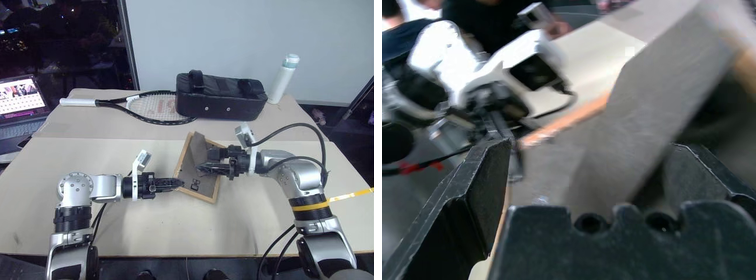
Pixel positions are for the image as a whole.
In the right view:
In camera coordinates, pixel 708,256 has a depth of 40 millimetres.
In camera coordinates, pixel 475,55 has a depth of 263 millimetres.
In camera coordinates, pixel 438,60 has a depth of 252 millimetres.
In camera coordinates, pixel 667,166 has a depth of 97 millimetres.
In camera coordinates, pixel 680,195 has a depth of 87 millimetres.
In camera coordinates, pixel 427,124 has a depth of 315 millimetres.
